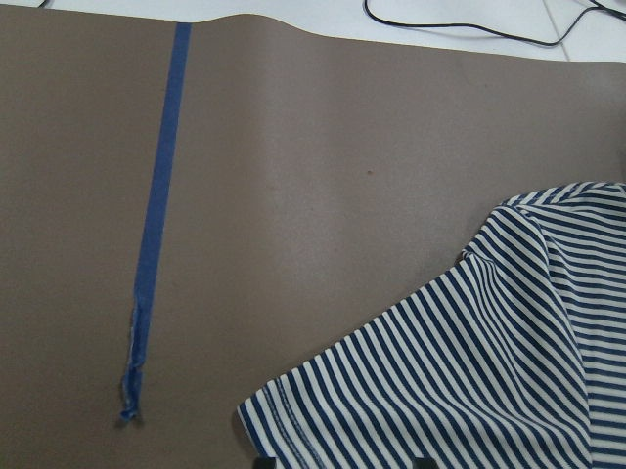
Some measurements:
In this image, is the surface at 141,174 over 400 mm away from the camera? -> nope
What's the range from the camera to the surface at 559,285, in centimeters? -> Estimated at 25.7 cm.
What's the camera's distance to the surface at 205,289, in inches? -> Looks like 9.1 in.
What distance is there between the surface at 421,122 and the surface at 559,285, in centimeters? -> Approximately 13.3 cm.
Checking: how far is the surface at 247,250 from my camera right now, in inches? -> Maybe 9.6 in.
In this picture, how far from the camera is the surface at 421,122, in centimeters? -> Close to 30.4 cm.
